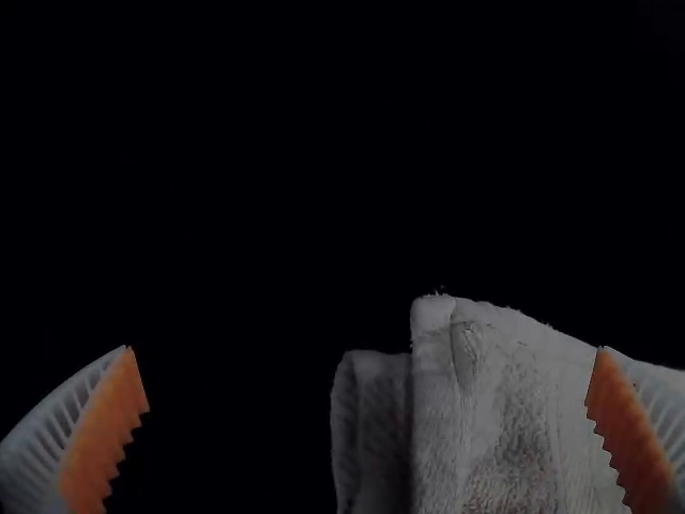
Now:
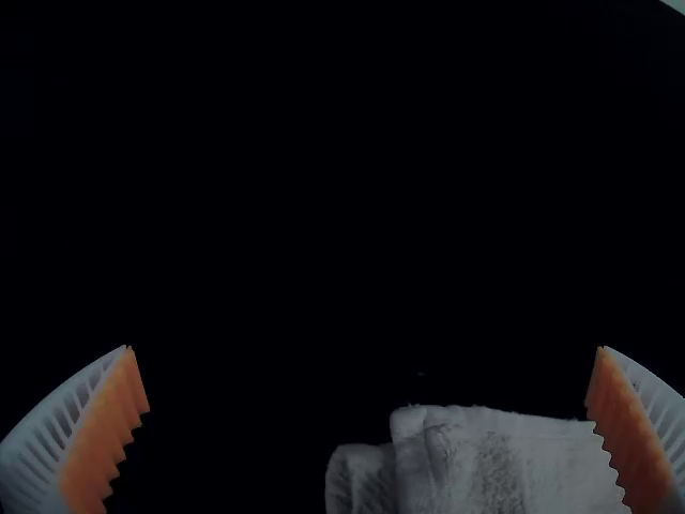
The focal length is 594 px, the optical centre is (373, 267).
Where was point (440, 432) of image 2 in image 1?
[469, 329]
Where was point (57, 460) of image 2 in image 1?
on the gripper
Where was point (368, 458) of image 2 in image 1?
[382, 365]
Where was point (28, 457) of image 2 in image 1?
on the gripper
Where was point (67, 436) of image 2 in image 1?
on the gripper
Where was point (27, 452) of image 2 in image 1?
on the gripper
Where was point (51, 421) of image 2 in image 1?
on the gripper
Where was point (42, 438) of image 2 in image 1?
on the gripper
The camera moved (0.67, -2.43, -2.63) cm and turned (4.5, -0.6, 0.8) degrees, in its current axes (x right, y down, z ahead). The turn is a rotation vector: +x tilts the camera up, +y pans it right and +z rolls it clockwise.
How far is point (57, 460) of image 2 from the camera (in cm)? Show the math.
In image 1: it moves with the camera, so can't triangulate
Depth by eye ≈ 7.7 cm
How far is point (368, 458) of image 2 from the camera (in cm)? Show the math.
In image 1: (382, 365)
Lens distortion: too large to triangulate
Depth by eye ≈ 19.8 cm
